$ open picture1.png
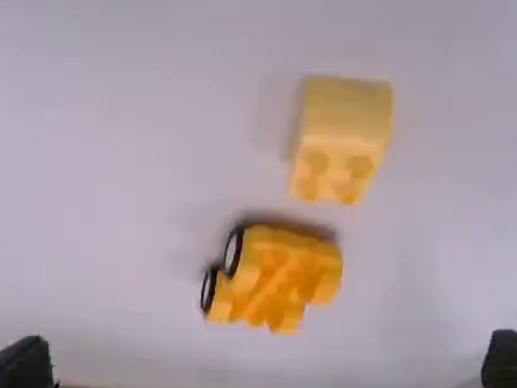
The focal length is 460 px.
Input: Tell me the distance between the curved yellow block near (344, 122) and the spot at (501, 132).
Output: 74 mm.
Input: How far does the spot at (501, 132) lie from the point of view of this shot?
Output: 189 mm.
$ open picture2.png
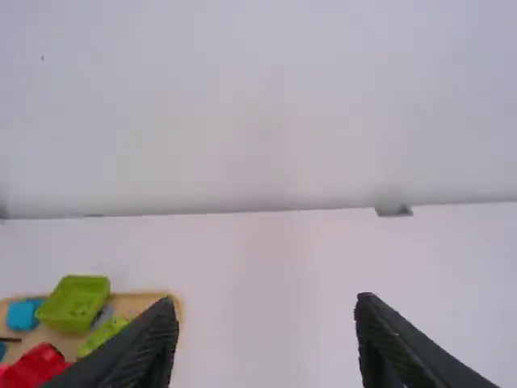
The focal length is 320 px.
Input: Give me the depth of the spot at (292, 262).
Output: 495 mm.
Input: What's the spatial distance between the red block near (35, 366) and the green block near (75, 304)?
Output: 75 mm.
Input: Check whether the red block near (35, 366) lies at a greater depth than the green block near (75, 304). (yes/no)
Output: No.
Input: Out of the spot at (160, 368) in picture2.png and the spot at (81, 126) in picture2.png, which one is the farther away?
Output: The spot at (81, 126) in picture2.png.
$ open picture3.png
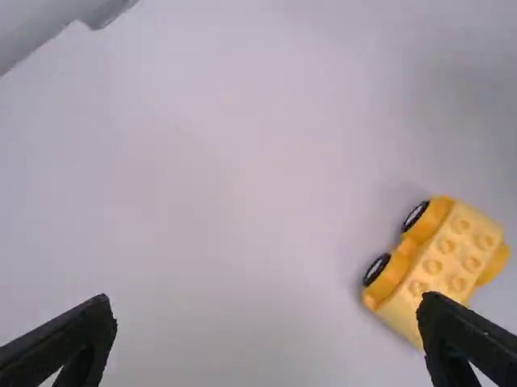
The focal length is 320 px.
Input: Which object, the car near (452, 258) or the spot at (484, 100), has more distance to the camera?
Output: The spot at (484, 100).
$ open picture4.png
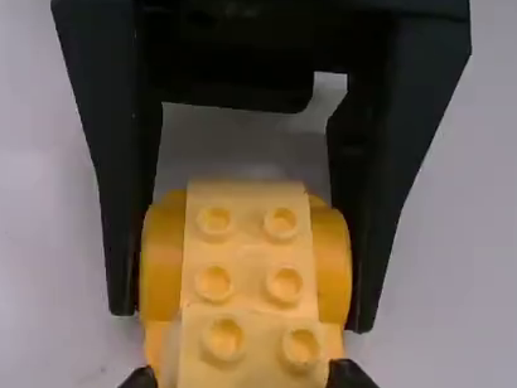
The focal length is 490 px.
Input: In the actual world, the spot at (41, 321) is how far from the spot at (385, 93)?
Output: 117 mm.
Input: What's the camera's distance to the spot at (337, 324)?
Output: 116 mm.
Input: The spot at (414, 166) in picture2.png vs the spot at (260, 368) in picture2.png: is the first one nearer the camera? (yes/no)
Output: No.
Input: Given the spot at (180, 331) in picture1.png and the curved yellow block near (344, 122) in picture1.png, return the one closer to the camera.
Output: The curved yellow block near (344, 122) in picture1.png.
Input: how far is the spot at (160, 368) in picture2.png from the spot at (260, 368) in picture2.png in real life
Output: 317 mm.
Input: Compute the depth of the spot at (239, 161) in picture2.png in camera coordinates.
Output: 572 mm.
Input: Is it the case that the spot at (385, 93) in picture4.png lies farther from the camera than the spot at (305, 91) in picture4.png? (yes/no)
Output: No.
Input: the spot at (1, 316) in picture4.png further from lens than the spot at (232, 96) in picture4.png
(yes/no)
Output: No.
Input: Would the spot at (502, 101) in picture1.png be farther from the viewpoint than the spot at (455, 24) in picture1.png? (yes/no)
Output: Yes.
